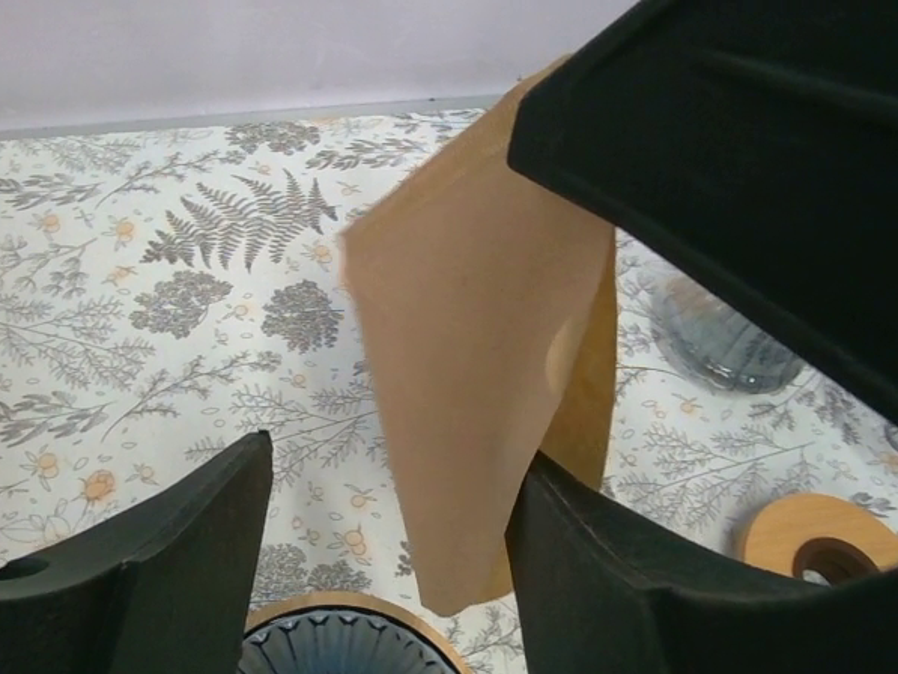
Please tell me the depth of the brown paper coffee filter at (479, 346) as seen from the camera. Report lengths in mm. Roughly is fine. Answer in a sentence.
The distance from the camera to the brown paper coffee filter at (479, 346) is 137 mm.

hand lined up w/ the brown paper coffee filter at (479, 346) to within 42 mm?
yep

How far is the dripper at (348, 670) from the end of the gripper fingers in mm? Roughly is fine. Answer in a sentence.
Distance from the claw tips to the dripper at (348, 670) is estimated at 116 mm.

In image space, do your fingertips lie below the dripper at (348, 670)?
Nope.

